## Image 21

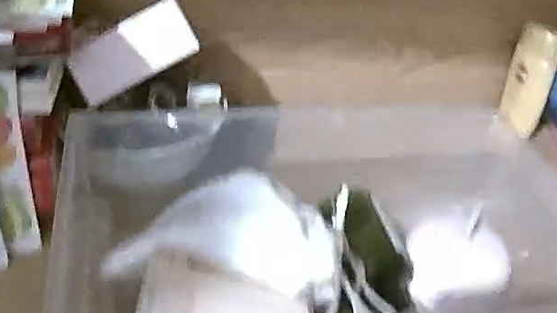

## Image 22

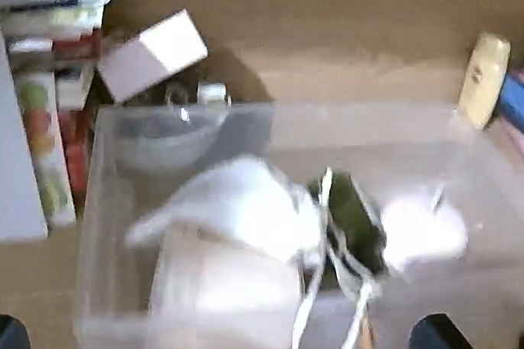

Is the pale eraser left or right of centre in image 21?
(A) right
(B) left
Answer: (B) left
